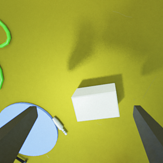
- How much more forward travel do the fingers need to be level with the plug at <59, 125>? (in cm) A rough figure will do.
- 6 cm
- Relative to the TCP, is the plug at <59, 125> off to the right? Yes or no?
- no
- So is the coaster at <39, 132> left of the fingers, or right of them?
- left
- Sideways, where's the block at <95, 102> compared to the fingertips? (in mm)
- 10 mm right
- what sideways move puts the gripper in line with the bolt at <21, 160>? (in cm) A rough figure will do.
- 12 cm left
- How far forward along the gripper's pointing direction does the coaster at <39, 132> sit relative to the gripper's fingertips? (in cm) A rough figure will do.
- 6 cm
